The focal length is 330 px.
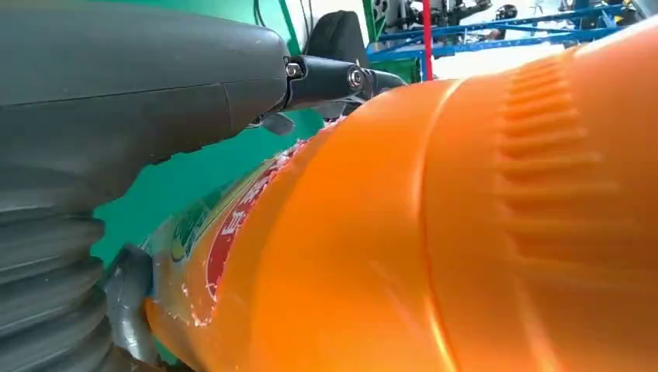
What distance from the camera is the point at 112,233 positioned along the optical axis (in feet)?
1.226

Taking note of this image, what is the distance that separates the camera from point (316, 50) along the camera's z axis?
77.5 centimetres

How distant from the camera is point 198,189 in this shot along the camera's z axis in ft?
1.626

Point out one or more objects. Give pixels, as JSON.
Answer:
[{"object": "bottle", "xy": [465, 232]}]
